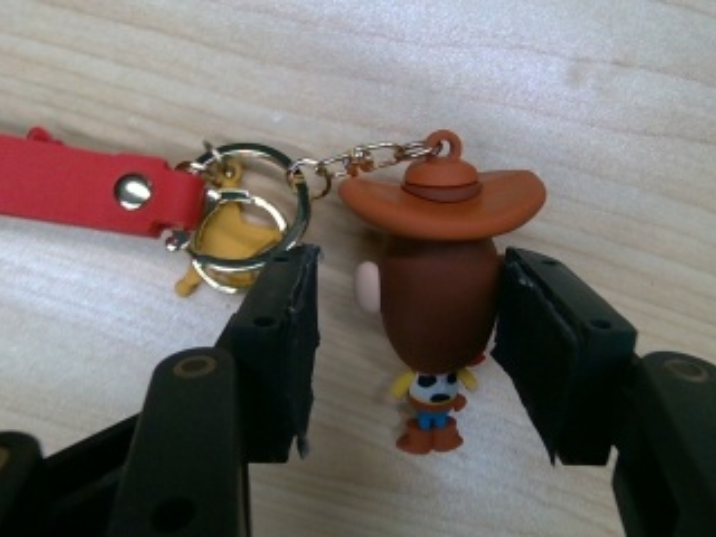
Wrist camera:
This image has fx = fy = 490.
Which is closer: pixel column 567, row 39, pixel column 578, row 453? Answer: Pixel column 578, row 453 is the nearer one.
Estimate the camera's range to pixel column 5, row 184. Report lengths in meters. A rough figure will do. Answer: Estimated at 0.10 m.
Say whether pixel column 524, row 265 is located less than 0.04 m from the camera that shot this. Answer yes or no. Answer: No.
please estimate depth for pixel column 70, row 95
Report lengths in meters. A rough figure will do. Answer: The depth is 0.11 m.
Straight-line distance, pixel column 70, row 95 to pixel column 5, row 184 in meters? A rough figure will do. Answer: About 0.03 m, straight-line.
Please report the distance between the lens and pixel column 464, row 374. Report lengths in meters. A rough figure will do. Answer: Depth: 0.12 m.
